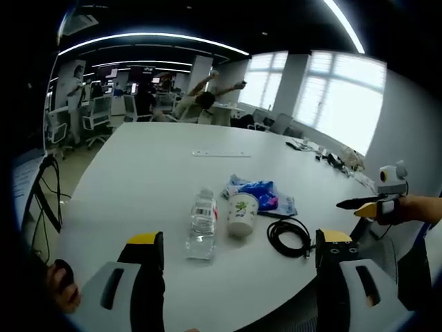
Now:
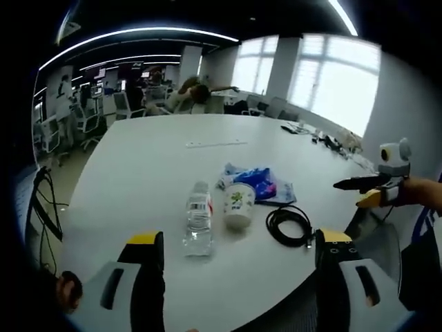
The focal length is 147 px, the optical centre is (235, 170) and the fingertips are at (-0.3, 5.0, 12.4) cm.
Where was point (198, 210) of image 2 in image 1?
[203, 215]
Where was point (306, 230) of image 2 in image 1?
[305, 242]
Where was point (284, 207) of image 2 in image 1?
[284, 219]
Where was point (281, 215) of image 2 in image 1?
[282, 226]
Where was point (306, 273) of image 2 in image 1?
[305, 282]
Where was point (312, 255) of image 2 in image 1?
[311, 263]
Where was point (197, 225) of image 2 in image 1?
[201, 229]
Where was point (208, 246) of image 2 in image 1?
[210, 250]
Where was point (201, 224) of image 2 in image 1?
[205, 228]
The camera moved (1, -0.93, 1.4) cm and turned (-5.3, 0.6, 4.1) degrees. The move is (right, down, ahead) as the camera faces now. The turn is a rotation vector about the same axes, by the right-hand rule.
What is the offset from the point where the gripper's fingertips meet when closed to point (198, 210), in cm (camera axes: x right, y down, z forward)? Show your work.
Match in image 1: (203, 215)
Lens distortion: small
Without the rotation = (203, 215) rotated by (5.3, -0.6, -4.1) degrees = (205, 203)
Disparity in x = 205 - 198 = 7 px, too small to triangulate
Estimated depth ≈ 25.3 cm
Right of the camera ≈ -6.7 cm
Down from the camera ≈ 7.2 cm
Offset = (right, down, depth) - fingertips = (-6.7, 7.2, 25.3) - (-0.3, 5.0, 12.4) = (-6.4, 2.2, 12.9) cm
If I closed now, would that point be between the fingertips? no
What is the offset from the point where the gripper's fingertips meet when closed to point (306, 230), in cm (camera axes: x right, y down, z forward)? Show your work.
Match in image 1: (305, 242)
Lens distortion: too large to triangulate
Estimated depth ≈ 30.2 cm
Right of the camera ≈ 17.1 cm
Down from the camera ≈ 14.4 cm
Offset = (right, down, depth) - fingertips = (17.1, 14.4, 30.2) - (-0.3, 5.0, 12.4) = (17.4, 9.4, 17.8) cm
If I closed now, would that point be between the fingertips? no
